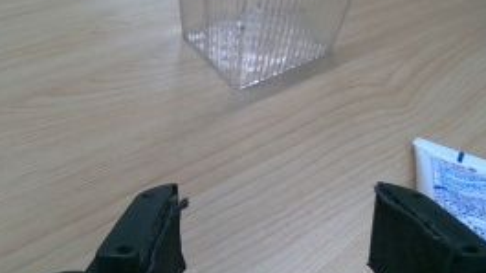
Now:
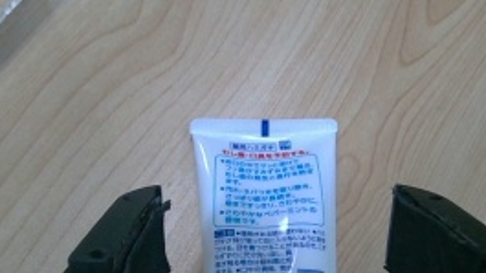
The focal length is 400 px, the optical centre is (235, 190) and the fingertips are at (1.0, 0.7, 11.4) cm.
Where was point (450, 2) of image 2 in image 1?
out of view
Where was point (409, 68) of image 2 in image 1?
out of view
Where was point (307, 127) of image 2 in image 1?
out of view
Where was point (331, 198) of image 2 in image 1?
out of view
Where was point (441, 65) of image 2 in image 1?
out of view
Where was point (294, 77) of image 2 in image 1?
[478, 142]
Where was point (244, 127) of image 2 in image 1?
[448, 152]
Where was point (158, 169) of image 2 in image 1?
[384, 159]
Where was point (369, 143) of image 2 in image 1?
out of view
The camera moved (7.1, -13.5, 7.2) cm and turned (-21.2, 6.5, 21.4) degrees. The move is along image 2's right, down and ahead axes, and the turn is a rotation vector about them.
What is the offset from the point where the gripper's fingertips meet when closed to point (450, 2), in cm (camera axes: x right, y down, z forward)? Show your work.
Match in image 1: out of view, so can't triangulate
Depth: about 19.2 cm
Right of the camera: about 10.5 cm
Down from the camera: about -9.2 cm
Offset = (right, down, depth) - fingertips = (10.5, -9.2, 19.2) - (1.0, 0.7, 11.4) = (9.5, -9.9, 7.8) cm
Is that point where the fingertips would close? no
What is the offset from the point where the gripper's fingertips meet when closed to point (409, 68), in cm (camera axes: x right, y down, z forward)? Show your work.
Match in image 1: out of view, so can't triangulate
Depth: about 18.3 cm
Right of the camera: about 8.1 cm
Down from the camera: about -5.7 cm
Offset = (right, down, depth) - fingertips = (8.1, -5.7, 18.3) - (1.0, 0.7, 11.4) = (7.1, -6.4, 6.9) cm
Is that point where the fingertips would close? no
